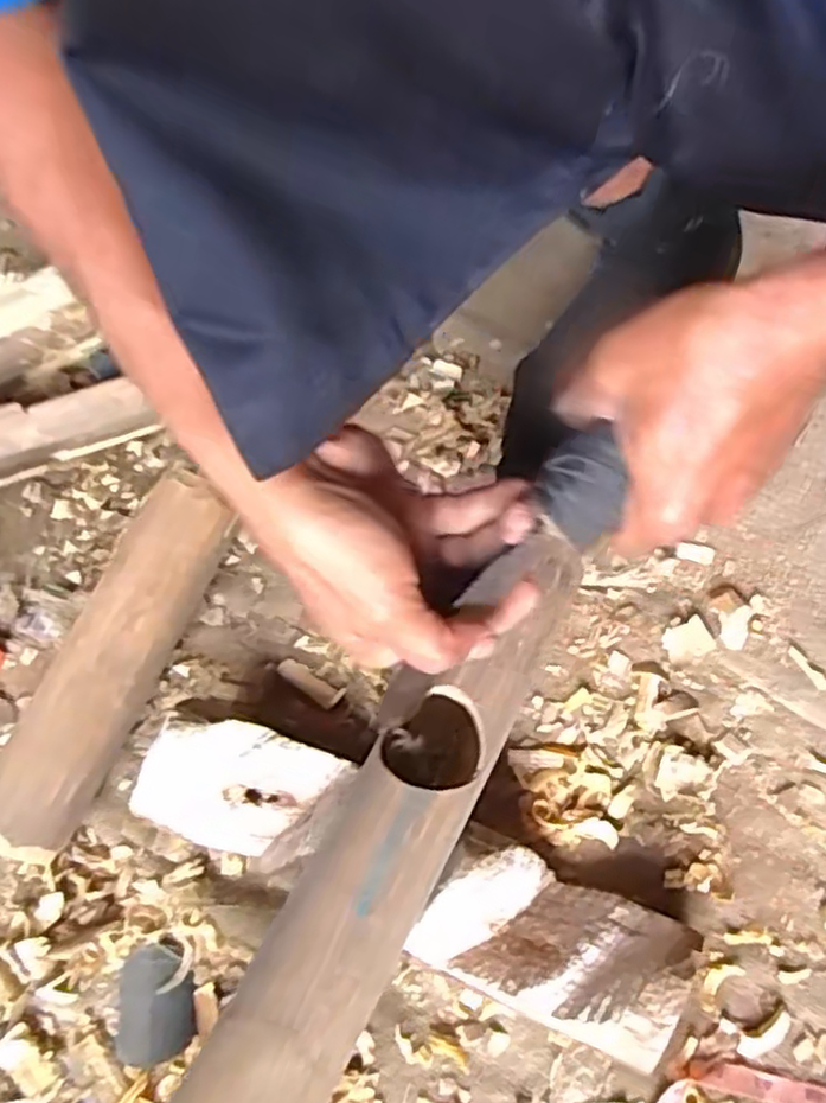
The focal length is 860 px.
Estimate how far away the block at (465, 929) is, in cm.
44.7
